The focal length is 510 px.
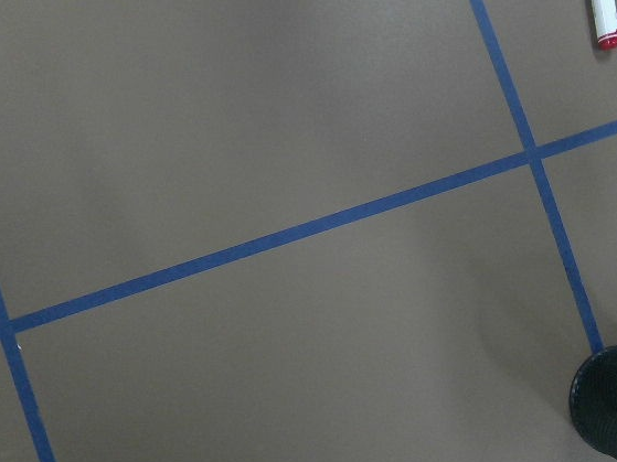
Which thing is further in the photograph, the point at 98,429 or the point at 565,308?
the point at 565,308

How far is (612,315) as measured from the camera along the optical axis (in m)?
0.385

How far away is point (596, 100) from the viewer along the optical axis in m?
0.392

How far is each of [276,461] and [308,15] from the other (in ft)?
1.069

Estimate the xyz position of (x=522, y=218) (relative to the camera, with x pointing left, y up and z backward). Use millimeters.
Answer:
(-162, 9, -384)

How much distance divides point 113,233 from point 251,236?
0.319 ft

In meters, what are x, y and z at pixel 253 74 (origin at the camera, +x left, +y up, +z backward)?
(0.040, 0.115, -0.376)

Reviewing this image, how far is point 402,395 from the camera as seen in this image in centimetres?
37.3

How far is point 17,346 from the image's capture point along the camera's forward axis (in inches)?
14.10

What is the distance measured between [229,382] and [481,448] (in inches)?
7.54

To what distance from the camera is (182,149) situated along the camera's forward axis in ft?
1.216

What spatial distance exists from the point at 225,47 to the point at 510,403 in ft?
1.102

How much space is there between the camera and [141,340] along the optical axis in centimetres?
36.3

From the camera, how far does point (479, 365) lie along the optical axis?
37.7cm

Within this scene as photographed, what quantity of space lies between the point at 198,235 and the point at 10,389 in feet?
0.547

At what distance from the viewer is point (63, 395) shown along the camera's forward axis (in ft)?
1.177

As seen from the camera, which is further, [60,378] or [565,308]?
[565,308]

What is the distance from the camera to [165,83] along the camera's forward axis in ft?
1.220

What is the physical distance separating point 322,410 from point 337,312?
0.233 ft

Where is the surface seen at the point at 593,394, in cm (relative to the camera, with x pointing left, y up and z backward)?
(-20.4, -11.7, -36.4)
